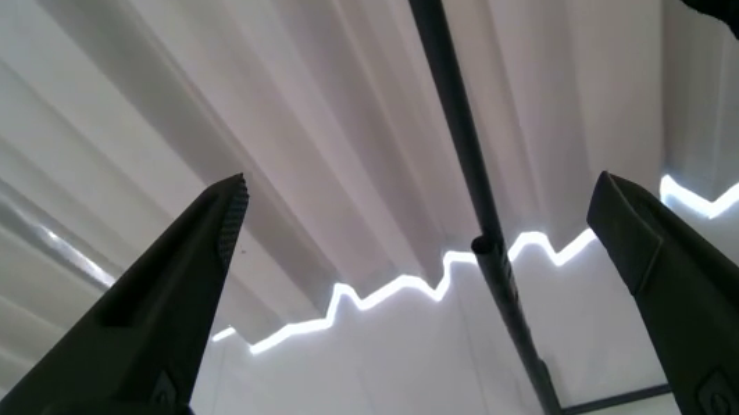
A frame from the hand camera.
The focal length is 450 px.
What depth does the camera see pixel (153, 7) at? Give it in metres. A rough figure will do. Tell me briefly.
The camera is separated from pixel (153, 7) by 0.78 metres.
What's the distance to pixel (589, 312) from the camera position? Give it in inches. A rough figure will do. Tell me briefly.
The z-distance from the camera to pixel (589, 312) is 42 inches.
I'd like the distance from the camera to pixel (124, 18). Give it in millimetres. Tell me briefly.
The distance between the lens and pixel (124, 18) is 794 millimetres.
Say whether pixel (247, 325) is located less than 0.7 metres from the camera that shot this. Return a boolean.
false
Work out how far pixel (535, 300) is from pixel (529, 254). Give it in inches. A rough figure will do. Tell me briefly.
Between pixel (535, 300) and pixel (529, 254), the distance is 5 inches.
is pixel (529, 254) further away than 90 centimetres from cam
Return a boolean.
true
